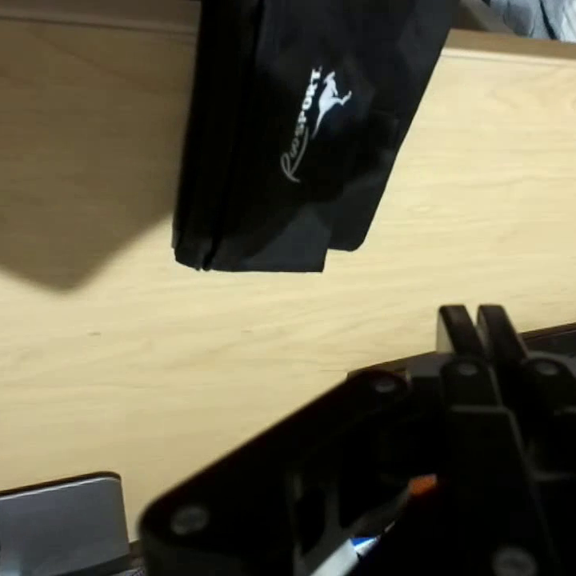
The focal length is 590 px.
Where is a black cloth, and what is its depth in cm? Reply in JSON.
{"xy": [314, 66], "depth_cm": 23.7}
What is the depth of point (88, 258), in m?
0.295
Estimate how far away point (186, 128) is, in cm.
25.1
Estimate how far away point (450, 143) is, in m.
0.319
